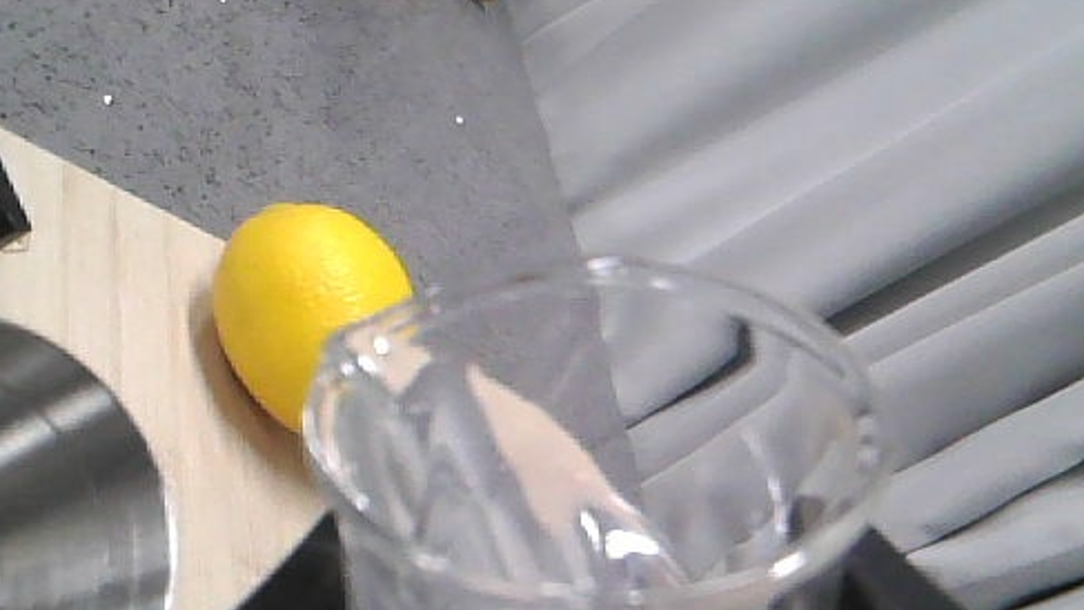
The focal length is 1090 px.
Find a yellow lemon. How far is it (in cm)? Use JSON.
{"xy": [303, 270], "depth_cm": 35.0}
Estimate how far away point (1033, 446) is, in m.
0.572
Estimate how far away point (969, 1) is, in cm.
76.7
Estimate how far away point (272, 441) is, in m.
0.376
